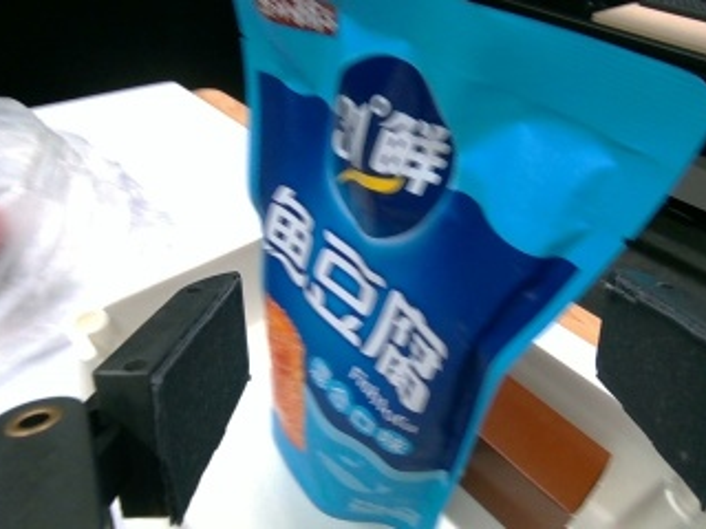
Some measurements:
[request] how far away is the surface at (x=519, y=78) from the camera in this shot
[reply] 127 millimeters.
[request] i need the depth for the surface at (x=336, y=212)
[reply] 199 millimeters.
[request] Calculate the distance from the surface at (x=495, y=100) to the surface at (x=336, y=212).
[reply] 85 millimeters.
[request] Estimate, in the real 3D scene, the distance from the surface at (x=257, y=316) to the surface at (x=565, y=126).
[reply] 283 millimeters.
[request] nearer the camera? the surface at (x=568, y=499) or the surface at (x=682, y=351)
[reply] The surface at (x=682, y=351).
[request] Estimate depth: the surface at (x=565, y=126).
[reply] 122 millimeters.
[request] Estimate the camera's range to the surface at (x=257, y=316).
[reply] 363 millimeters.
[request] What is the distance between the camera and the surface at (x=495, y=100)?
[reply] 134 millimeters.
